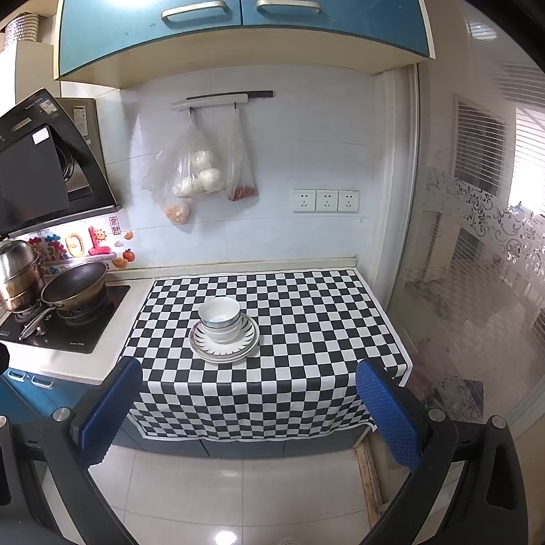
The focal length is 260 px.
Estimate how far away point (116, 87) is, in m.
0.623
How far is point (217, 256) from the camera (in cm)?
107.4
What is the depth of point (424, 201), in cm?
65.9
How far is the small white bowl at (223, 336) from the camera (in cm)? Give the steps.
Actual span ≈ 10.2 cm
Opposite edges: (204, 334), (240, 328)
Apparent span = √((240 − 204)² + (334 − 328)²) = 36 px
Distance from the camera = focal length × actual span ÷ apparent span = 260 × 10.2 ÷ 36 = 73.7 cm
